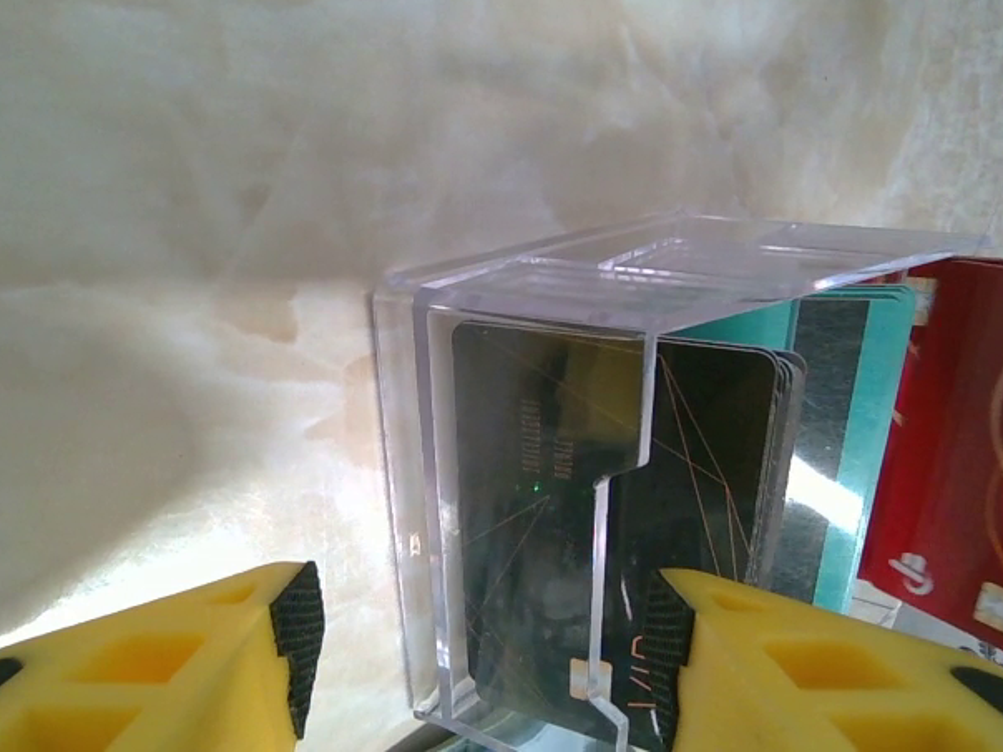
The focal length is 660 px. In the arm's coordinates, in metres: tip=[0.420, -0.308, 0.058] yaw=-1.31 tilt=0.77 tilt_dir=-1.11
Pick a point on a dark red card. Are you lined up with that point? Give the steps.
Dark red card: at (945, 523)
Where the gripper would land if lowered vertically: (337, 495)
Error right in the image ~ 0.116 m
Error up in the image ~ -0.022 m
Image right, in the arm's axes = (cos(yaw), sin(yaw)) = (cos(-1.31), sin(-1.31)) = (0.258, -0.966)
Image up, in the arm's axes = (-sin(yaw), cos(yaw)) = (0.966, 0.258)
Move = error right * image right + error up * image up = 0.116 * (0.258, -0.966) + (-0.022) * (0.966, 0.258) = (0.009, -0.118) m
Target = tip + move = (0.420, -0.308) + (0.009, -0.118) = (0.429, -0.426) m
Length of the move = sqrt(0.009**2 + (-0.118)**2) = 0.118 m
Lined up (within 0.02 m)? 0.118 >= 0.02, so no
